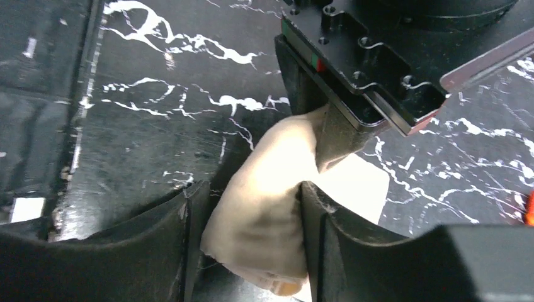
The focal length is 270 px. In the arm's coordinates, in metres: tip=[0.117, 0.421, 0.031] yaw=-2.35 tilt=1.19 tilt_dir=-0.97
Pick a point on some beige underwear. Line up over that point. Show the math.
Beige underwear: at (264, 207)
Where the gripper would land: (253, 186)
Error right in the picture ≈ -0.002 m
Error up in the picture ≈ -0.013 m
Picture right, in the arm's axes = (cos(yaw), sin(yaw)) = (cos(-2.35), sin(-2.35)) = (-0.703, -0.711)
Picture up, in the arm's axes = (-sin(yaw), cos(yaw)) = (0.711, -0.703)
Move = error right × picture right + error up × picture up = -0.002 × (-0.703, -0.711) + (-0.013) × (0.711, -0.703) = (-0.008, 0.011) m
Goal = tip + move = (0.117, 0.421) + (-0.008, 0.011) = (0.109, 0.432) m
Length of the move = √((-0.008)² + 0.011²) = 0.014 m
Already lined up (within 0.02 m)? 0.014 < 0.02, so yes
